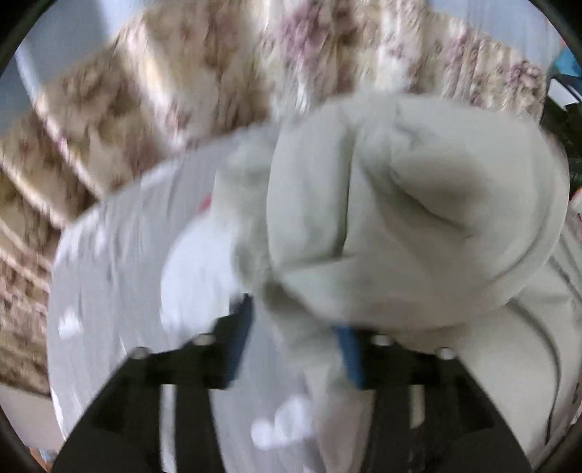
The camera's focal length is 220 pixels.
<question>For this image, determine the depth of point (243, 53). (Unit: metres)</question>
<answer>0.303</answer>
<question>What's the distance from my viewpoint to point (115, 158)? (Unit: metres)</question>
<answer>0.297</answer>
<question>Given point (164, 288) and point (399, 64), return the one closer to the camera.</question>
<answer>point (164, 288)</answer>
<question>From this vantage point, how far off is point (108, 144)? (Unit: metres)</question>
<answer>0.274</answer>
<question>dist point (200, 362) to point (399, 64)? (Unit: metres)</question>
<answer>0.589</answer>
<question>Looking at this photo, what's the depth of point (200, 362)? (Unit: metres)</question>
<answer>0.065</answer>
<question>Find the distance between point (320, 70) and point (108, 144). (Unit: metres)</question>
<answer>0.406</answer>
